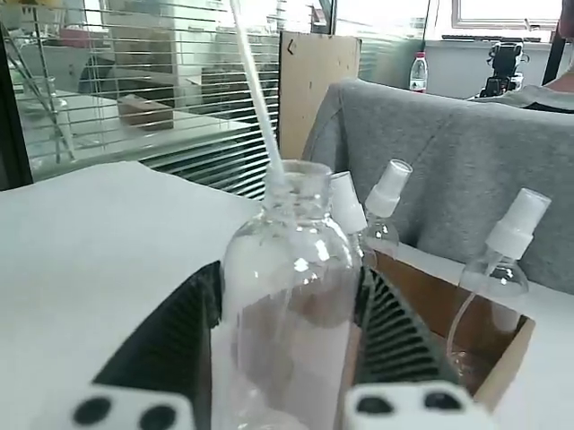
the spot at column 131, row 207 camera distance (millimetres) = 536
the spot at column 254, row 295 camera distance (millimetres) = 119
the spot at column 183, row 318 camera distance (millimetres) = 103
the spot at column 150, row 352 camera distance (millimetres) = 89
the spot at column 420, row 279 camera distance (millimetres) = 350
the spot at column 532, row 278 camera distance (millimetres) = 444
